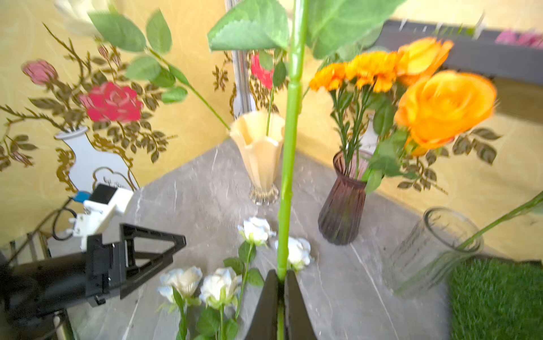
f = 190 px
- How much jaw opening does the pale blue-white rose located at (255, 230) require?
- Looks like 2.5 inches.
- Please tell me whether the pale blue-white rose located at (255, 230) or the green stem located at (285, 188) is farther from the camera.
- The pale blue-white rose is the more distant one.
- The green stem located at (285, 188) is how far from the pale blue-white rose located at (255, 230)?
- roughly 14.8 inches
